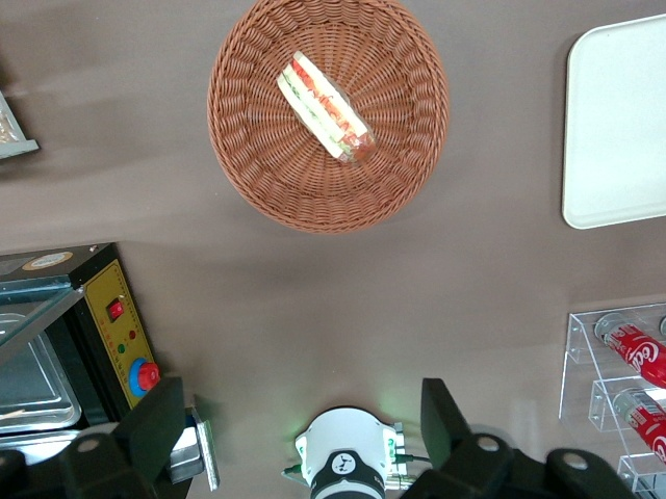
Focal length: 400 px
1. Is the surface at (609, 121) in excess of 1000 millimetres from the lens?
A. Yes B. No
B
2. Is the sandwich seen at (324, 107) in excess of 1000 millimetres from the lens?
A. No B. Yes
A
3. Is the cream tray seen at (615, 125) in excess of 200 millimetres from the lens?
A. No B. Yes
B
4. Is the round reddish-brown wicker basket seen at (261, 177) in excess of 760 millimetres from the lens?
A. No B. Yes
A
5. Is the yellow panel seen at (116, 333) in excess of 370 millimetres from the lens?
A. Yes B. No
A
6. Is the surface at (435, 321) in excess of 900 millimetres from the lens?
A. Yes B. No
B
